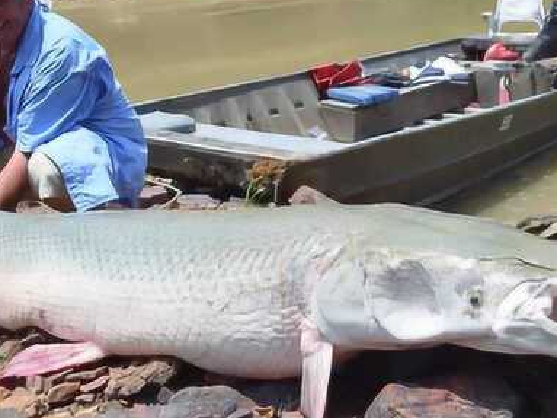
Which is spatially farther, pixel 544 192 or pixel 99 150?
pixel 544 192

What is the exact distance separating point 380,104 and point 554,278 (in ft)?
19.5

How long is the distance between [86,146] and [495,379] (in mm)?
2250

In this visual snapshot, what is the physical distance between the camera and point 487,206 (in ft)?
26.2

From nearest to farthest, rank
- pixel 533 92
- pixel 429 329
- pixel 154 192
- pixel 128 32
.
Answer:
pixel 429 329 < pixel 154 192 < pixel 533 92 < pixel 128 32

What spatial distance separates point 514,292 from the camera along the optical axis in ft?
8.05

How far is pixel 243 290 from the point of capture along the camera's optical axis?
306cm

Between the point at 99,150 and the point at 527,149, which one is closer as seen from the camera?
the point at 99,150

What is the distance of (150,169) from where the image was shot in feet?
21.9

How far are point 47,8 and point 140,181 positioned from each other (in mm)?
967

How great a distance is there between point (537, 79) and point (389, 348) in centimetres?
709

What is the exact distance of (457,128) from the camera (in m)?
7.43

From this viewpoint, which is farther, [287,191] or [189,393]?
[287,191]

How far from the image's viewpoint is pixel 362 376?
3.12 m

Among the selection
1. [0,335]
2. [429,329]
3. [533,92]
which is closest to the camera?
[429,329]

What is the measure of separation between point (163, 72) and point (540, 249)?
1354 centimetres

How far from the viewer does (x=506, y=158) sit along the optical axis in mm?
8535

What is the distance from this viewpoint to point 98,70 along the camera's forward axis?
425cm

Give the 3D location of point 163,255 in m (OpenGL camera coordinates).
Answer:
(-0.41, -0.17, -3.28)

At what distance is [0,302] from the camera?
3699 millimetres

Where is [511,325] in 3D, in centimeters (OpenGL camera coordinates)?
(64, -32, -246)

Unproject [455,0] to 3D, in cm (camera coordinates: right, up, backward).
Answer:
(480, 564, -2407)

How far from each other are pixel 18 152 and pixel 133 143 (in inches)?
22.5
